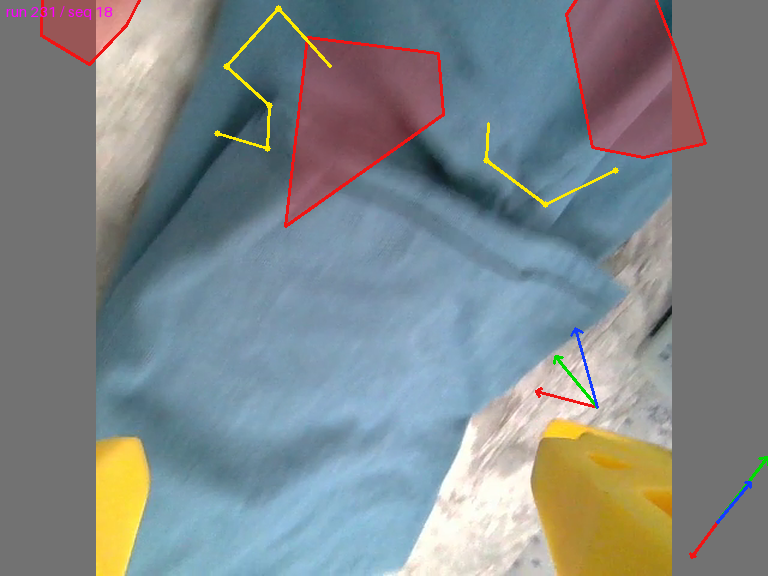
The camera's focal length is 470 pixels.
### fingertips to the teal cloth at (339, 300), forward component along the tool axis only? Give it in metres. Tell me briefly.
Close to 0.063m.

